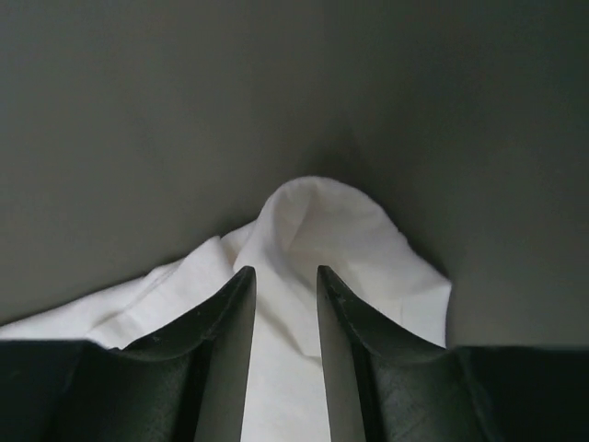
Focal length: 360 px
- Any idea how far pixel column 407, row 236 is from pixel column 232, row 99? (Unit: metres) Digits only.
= 0.102
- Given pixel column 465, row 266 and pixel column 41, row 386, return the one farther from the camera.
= pixel column 465, row 266
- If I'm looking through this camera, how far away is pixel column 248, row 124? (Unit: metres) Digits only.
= 0.171
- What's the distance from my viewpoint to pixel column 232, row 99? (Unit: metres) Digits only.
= 0.171
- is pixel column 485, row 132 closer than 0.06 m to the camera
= nope
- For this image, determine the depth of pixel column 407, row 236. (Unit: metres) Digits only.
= 0.156
